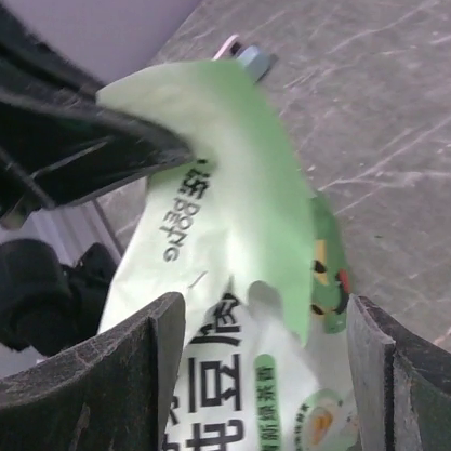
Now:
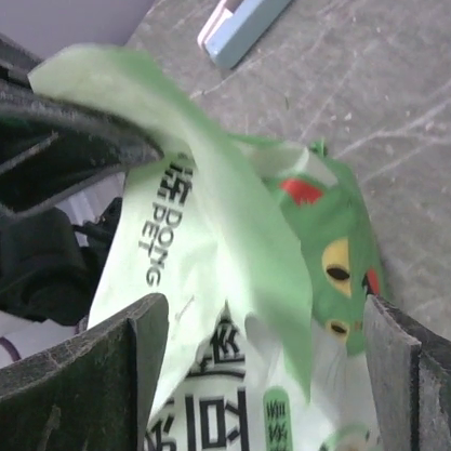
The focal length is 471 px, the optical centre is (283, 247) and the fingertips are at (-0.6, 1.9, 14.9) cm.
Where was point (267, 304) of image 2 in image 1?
[273, 268]
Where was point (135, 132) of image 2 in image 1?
[175, 138]
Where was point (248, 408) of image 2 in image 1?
[241, 371]
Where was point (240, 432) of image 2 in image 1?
[234, 390]
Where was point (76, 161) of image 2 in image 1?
[118, 163]
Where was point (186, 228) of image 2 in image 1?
[203, 217]
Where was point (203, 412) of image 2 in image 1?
[203, 373]
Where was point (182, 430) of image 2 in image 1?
[184, 388]
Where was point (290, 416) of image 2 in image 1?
[276, 379]
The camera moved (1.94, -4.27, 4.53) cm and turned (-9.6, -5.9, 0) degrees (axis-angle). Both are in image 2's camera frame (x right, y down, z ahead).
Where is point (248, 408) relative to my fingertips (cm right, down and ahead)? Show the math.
Match in image 1: (241, 371)
Lens distortion: small
Corrected for the turn = (241, 371) rotated by (9.6, 5.9, 0) degrees = (290, 289)
Parallax in y = 289 - 408 = -119 px
Pixels from centre = 289 - 247 = 42 px
Depth = (focal length × move down - pixels from centre × move ahead) / parallax = (471 × (-4.27) - 42 × 4.53) / (-119) = (-2011.17 - 190.26) / (-119) = -2201.43 / (-119) = 18.5 cm
Right of the camera = (x - centre x) × depth / focal length = (248 - 283) × 18.5 / 471 = -1.4 cm
Down from the camera = (y - centre y) × depth / focal length = (408 - 247) × 18.5 / 471 = 6.3 cm
Offset = (right, down, depth) - fingertips = (-1.4, 6.3, 18.5) - (-0.6, 1.9, 14.9) = (-0.8, 4.4, 3.6) cm
If I closed now, would that point be between the fingertips? no
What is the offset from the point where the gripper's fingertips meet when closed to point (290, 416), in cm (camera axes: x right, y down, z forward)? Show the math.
Match in image 1: (276, 379)
Lens distortion: small
Corrected for the turn = (276, 379) rotated by (9.6, 5.9, 0) degrees = (324, 297)
Parallax in y = 297 - 416 = -119 px
Pixels from centre = 297 - 247 = 50 px
Depth = (focal length × move down - pixels from centre × move ahead) / parallax = (471 × (-4.27) - 50 × 4.53) / (-119) = (-2011.17 - 226.5) / (-119) = -2237.67 / (-119) = 18.8 cm
Right of the camera = (x - centre x) × depth / focal length = (290 - 283) × 18.8 / 471 = 0.3 cm
Down from the camera = (y - centre y) × depth / focal length = (416 - 247) × 18.8 / 471 = 6.7 cm
Offset = (right, down, depth) - fingertips = (0.3, 6.7, 18.8) - (-0.6, 1.9, 14.9) = (0.9, 4.8, 3.9) cm
If I closed now, would that point be between the fingertips? no
